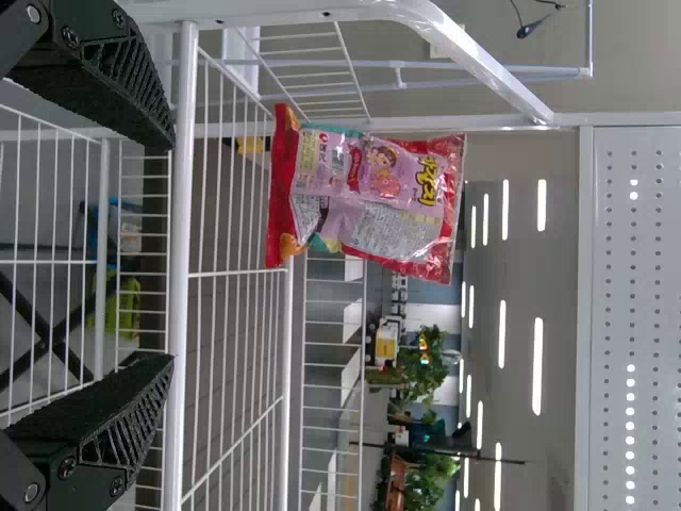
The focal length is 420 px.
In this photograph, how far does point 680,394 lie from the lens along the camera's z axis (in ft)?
1.515

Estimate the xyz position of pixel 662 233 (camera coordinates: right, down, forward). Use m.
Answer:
(0.362, -0.020, 0.464)

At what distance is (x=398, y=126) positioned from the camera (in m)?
0.508

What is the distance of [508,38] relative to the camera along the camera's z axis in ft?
4.705

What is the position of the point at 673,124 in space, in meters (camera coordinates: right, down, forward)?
(0.373, -0.143, 0.463)

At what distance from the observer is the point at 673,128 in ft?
1.520

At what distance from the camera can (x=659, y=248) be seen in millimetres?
464

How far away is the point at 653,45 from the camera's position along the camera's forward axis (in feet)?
4.396

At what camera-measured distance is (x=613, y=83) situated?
4.474ft

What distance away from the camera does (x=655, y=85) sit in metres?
1.337

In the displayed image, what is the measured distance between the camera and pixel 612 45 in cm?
136.5
